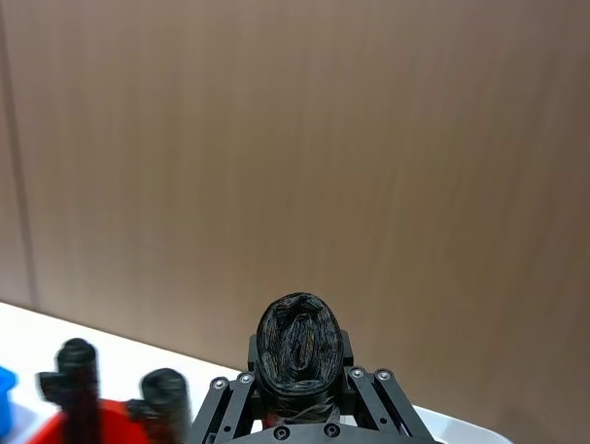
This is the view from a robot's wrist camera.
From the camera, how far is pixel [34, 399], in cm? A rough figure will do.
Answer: 49 centimeters
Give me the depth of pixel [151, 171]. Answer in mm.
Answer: 520 millimeters
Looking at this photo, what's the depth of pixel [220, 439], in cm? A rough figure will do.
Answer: 11 centimeters
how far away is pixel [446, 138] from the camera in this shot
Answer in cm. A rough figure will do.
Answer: 42 centimeters
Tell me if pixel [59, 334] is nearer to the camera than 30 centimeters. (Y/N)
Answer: N
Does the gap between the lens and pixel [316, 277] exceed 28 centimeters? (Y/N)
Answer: Y
